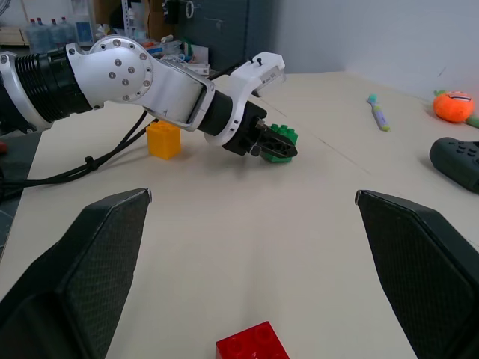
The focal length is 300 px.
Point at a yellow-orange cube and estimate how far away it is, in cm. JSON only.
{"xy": [164, 139], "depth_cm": 35.6}
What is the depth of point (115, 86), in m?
0.258
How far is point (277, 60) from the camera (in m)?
0.316
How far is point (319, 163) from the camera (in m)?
0.383
